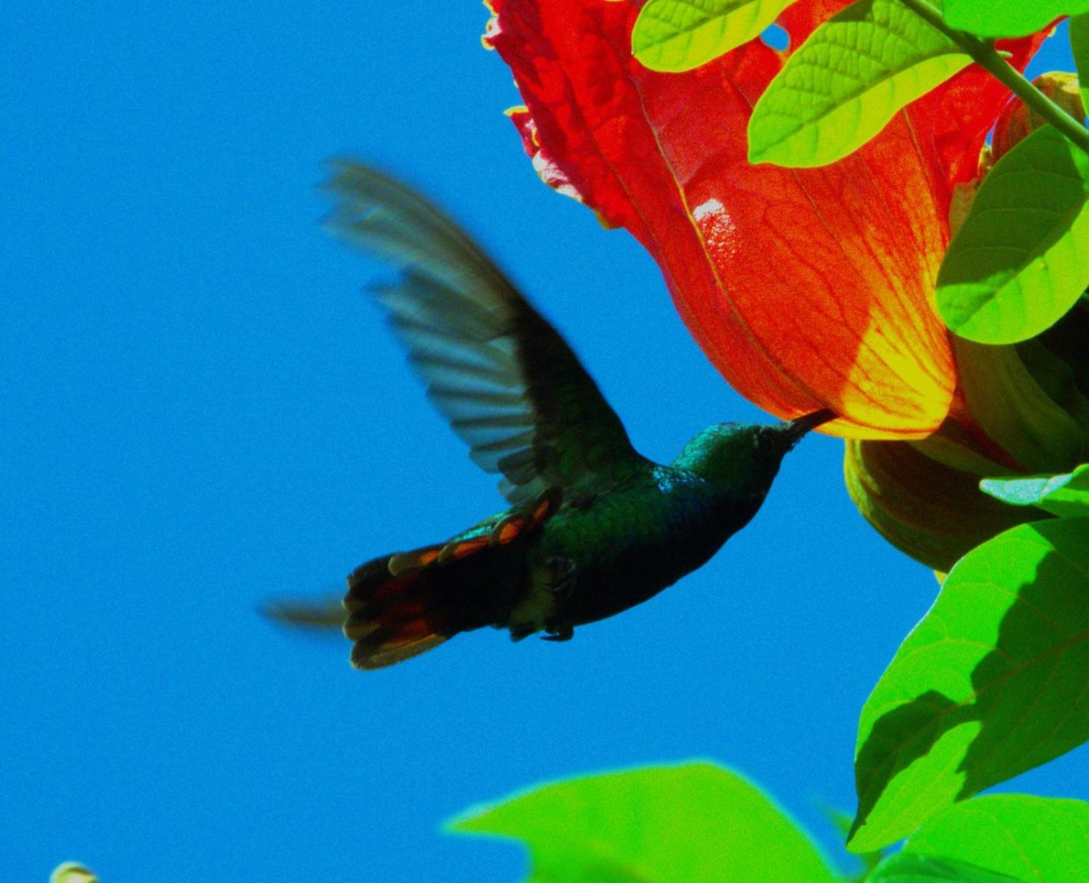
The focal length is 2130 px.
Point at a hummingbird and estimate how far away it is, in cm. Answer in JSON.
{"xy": [535, 447], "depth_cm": 38.3}
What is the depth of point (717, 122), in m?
0.340
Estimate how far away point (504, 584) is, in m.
0.369
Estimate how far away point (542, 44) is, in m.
0.340
